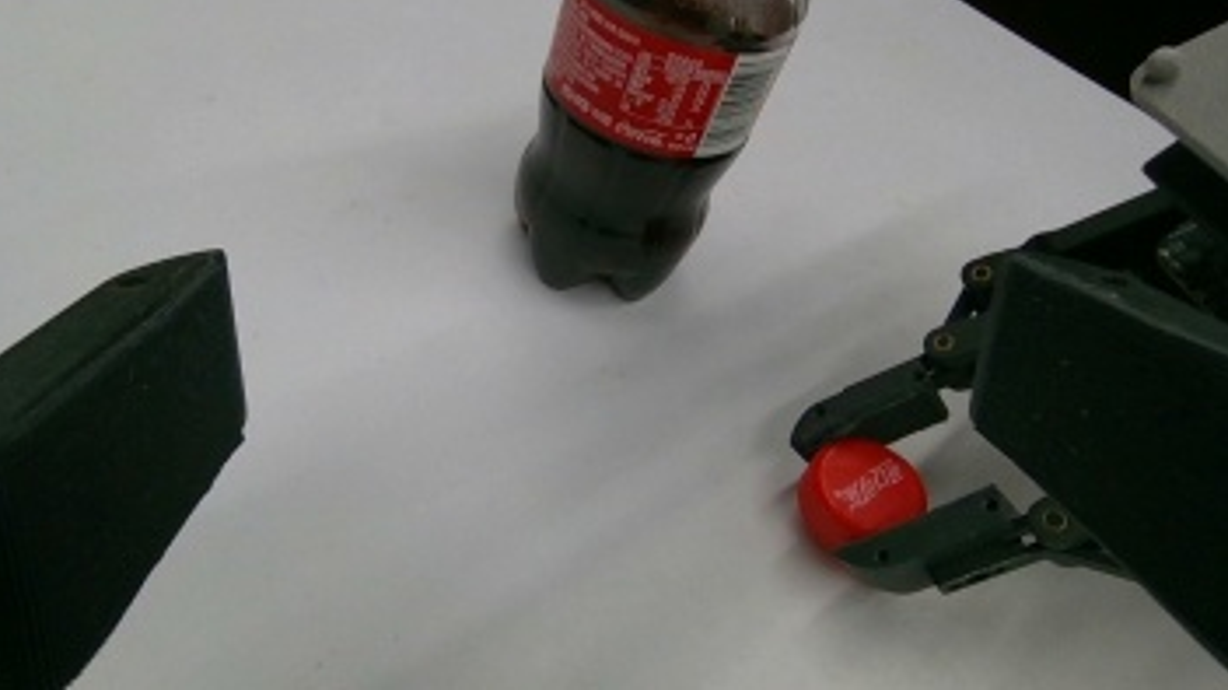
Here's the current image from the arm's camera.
Input: Does the cap @ (x=862, y=488) measure more than 1 centimetre in width? Return a boolean.
Output: true
Input: Compared to the cap @ (x=862, y=488), is the bottle more to the left or to the right in this photo?
Output: left
Input: is the bottle down or up from the cap @ (x=862, y=488) in the frame
Output: up
